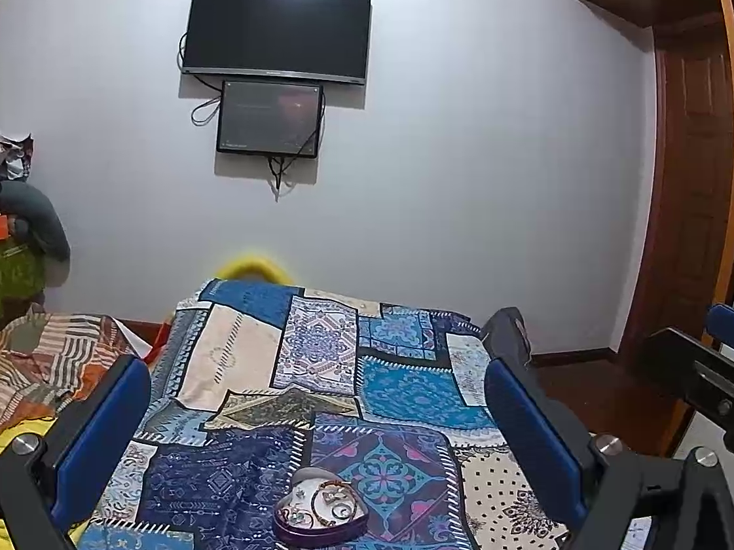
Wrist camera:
### Would you mind estimating how wide the smaller screen at (270,119) is?
38.3 cm

### Tell me the distance from the viewpoint to the striped blanket at (41,359).
86.2 cm

### Figure out whether the purple heart-shaped jewelry box at (319,507) or the dark television at (275,29) is nearer the camera.
the purple heart-shaped jewelry box

### If you measured from the camera, would the blue patchwork quilt at (250,477) or the smaller screen at (270,119) be closer?
the blue patchwork quilt

